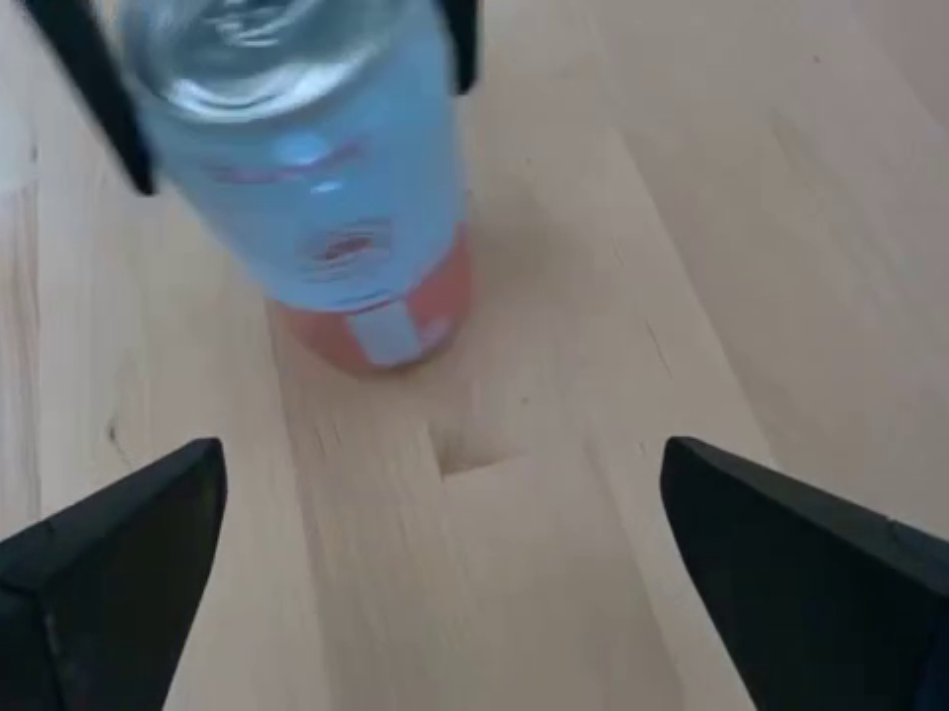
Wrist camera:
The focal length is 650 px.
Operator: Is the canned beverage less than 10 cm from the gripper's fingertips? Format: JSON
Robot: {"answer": true}
